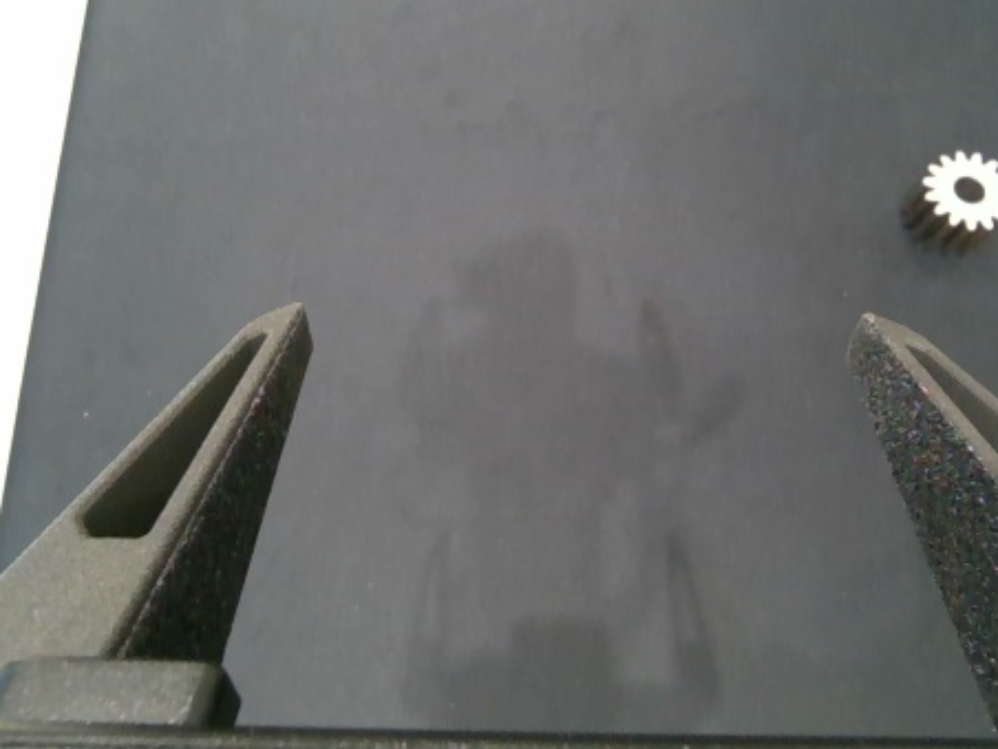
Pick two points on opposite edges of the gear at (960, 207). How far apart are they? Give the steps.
Actual size: about 4.4 cm
Edges: (943, 241), (987, 159)
Size in the image = sqrt((987 - 943)^2 + (241 - 159)^2) = 93 px
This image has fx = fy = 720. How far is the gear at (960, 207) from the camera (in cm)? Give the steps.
Depth = focal length * actual size / size in the image = 720 * 4.4 / 93 = 34.1 cm
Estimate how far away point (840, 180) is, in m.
0.373
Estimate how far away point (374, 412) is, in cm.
34.5
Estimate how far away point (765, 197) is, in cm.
37.2
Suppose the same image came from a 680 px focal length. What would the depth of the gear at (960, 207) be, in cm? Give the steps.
Depth = focal length * actual size / size in the image = 680 * 4.4 / 93 = 32.2 cm
